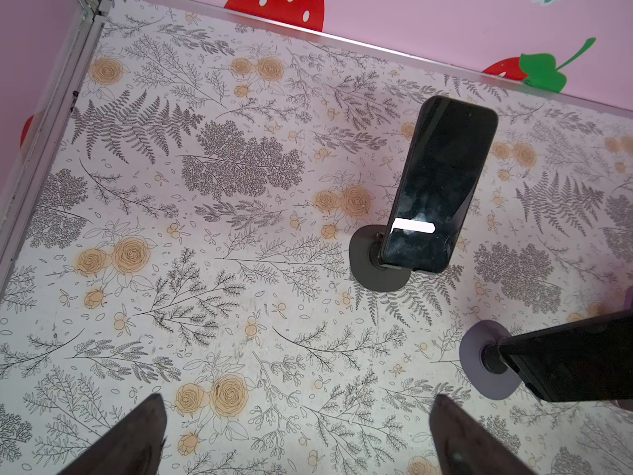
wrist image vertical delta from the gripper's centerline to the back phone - 26 mm up.
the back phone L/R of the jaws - Right.
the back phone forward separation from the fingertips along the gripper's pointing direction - 185 mm.
